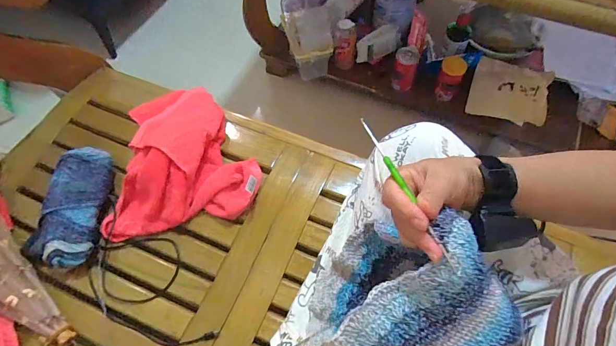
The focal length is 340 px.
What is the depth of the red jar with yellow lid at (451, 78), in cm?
94.3
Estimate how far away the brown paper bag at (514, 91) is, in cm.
93.4
